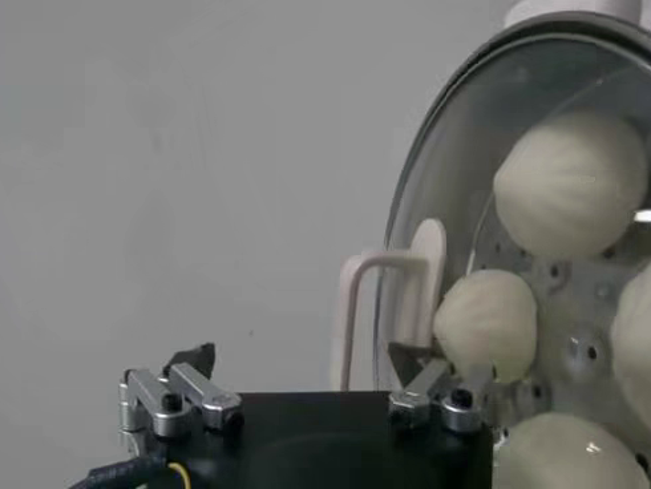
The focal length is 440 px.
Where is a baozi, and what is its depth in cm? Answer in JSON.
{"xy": [570, 184], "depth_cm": 20.5}
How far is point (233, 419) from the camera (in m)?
0.157
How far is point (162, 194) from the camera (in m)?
0.531
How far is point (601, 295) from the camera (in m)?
0.220
